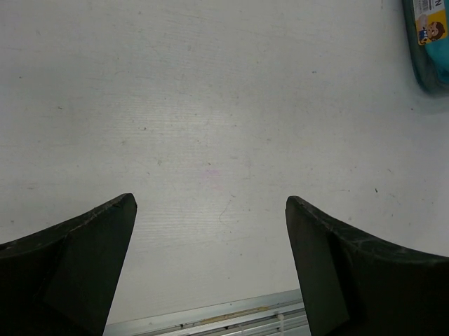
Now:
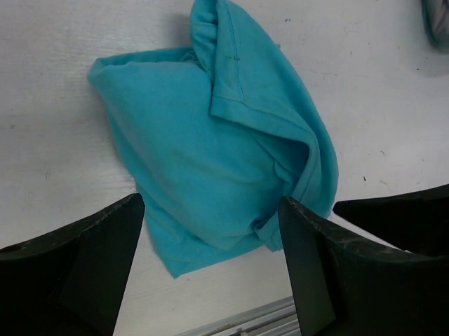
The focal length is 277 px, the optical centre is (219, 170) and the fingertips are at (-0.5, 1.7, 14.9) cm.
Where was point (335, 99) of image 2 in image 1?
[349, 126]
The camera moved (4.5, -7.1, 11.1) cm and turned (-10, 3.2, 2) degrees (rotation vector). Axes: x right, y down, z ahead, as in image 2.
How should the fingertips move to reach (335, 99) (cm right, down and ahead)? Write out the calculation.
Same point in image 1: (349, 126)
Lens distortion: small
Corrected for the turn = (349, 126) rotated by (10, -3.2, -2) degrees = (333, 72)
Shift in y = 72 - 99 = -27 px
Pixels from centre = 72 - 170 = -98 px
Depth = (focal length × move down - pixels from centre × move ahead) / shift = (277 × (-7.1) - (-98) × 11.1) / (-27) = (-1966.7 - (-1087.8)) / (-27) = -878.9 / (-27) = 32.6 cm
Right of the camera ≈ 13.9 cm
Down from the camera ≈ -8.5 cm
Offset = (right, down, depth) - fingertips = (13.9, -8.5, 32.6) - (-0.5, 1.7, 14.9) = (14.4, -10.2, 17.7) cm
If I closed now, would that point be between the fingertips? no
